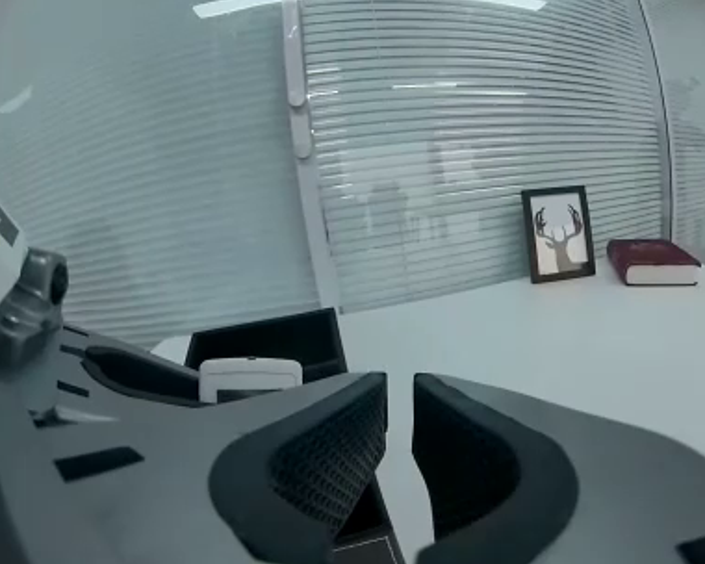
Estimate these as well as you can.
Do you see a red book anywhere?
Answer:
yes
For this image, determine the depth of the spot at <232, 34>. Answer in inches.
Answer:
Somewhere near 16.9 in.
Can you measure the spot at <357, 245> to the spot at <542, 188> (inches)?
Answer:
It comes to 16.7 in.
